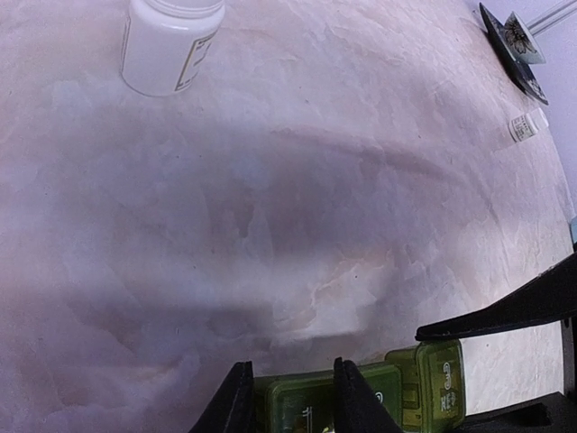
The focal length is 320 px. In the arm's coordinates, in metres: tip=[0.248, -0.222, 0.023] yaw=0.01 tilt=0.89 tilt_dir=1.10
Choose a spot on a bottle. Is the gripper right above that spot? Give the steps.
Bottle: pixel (169, 33)
Spot straight below the gripper: (293, 374)
Gap right in the picture ≈ -0.054 m
Gap up in the picture ≈ 0.100 m
Picture right, in the arm's axes = (cos(yaw), sin(yaw)) = (cos(0.01), sin(0.01)) = (1.000, 0.010)
Picture up, in the arm's axes = (-sin(yaw), cos(yaw)) = (-0.010, 1.000)
Move = gap right * picture right + gap up * picture up = -0.054 * (1.000, 0.010) + 0.100 * (-0.010, 1.000) = (-0.055, 0.099) m
New position = tip + move = (0.248, -0.222) + (-0.055, 0.099) = (0.193, -0.123) m
Length of the move = sqrt((-0.055)^2 + 0.099^2) = 0.113 m
Lined up (within 0.02 m)? 0.113 >= 0.02, so no
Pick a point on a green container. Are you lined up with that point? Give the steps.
Green container: pixel (431, 365)
Spot straight below the gripper: (293, 374)
Gap right in the picture ≈ 0.052 m
Gap up in the picture ≈ -0.004 m
Picture right, in the arm's axes = (cos(yaw), sin(yaw)) = (cos(0.01), sin(0.01)) = (1.000, 0.010)
Picture up, in the arm's axes = (-sin(yaw), cos(yaw)) = (-0.010, 1.000)
Move = gap right * picture right + gap up * picture up = 0.052 * (1.000, 0.010) + (-0.004) * (-0.010, 1.000) = (0.052, -0.003) m
New position = tip + move = (0.248, -0.222) + (0.052, -0.003) = (0.300, -0.225) m
Length of the move = sqrt(0.052^2 + (-0.003)^2) = 0.052 m
Lined up (within 0.02 m)? 0.052 >= 0.02, so no
